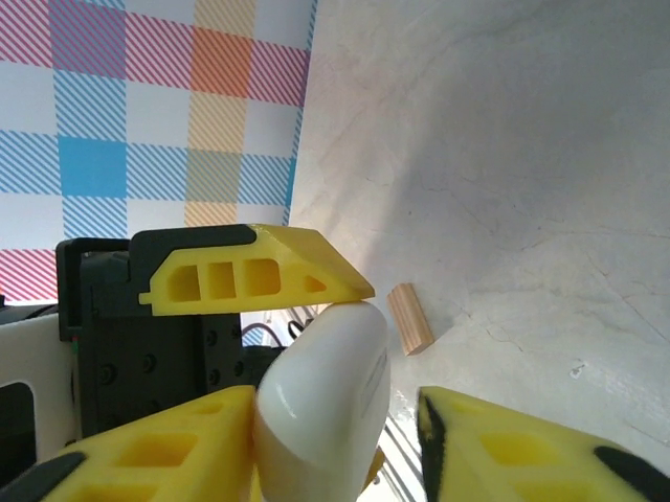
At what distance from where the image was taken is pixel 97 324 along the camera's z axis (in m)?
0.132

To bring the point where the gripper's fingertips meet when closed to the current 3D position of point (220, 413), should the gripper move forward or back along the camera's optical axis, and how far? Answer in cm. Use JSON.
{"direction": "back", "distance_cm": 1.7}

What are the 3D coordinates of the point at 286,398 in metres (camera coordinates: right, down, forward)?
(-0.008, 0.027, 0.076)

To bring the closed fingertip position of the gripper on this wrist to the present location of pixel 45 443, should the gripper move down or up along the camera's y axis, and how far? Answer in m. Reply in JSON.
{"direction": "down", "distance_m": 0.023}

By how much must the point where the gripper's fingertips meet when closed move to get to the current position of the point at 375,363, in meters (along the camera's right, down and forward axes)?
(0.009, -0.009, 0.003)

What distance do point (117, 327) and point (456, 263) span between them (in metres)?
0.259

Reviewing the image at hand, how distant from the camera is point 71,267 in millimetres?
136

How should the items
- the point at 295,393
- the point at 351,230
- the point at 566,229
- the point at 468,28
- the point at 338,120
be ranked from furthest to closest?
the point at 338,120
the point at 351,230
the point at 468,28
the point at 566,229
the point at 295,393

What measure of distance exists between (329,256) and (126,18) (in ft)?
1.965

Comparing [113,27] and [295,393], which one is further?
[113,27]

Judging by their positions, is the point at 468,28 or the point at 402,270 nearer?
the point at 468,28

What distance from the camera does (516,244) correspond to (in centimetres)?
27.7

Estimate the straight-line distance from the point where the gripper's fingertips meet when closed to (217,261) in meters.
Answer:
0.054

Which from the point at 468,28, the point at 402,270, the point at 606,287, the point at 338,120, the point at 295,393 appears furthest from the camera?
the point at 338,120

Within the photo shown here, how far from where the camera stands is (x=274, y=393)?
7.7 centimetres

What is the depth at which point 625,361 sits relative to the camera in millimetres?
214

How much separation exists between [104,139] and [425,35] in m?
0.475

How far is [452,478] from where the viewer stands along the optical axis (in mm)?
67

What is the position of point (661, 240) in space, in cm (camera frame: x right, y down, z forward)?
(16.2, -0.6, 19.9)

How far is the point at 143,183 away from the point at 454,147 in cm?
50.0

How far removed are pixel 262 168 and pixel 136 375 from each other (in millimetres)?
598

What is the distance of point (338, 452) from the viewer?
0.074 metres

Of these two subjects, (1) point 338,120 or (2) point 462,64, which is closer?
(2) point 462,64

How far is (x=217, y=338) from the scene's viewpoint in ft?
0.555

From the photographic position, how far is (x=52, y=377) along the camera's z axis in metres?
0.130

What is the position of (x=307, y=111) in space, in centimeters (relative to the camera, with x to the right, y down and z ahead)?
(-3.4, -21.2, 61.7)

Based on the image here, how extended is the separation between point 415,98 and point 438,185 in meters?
0.091
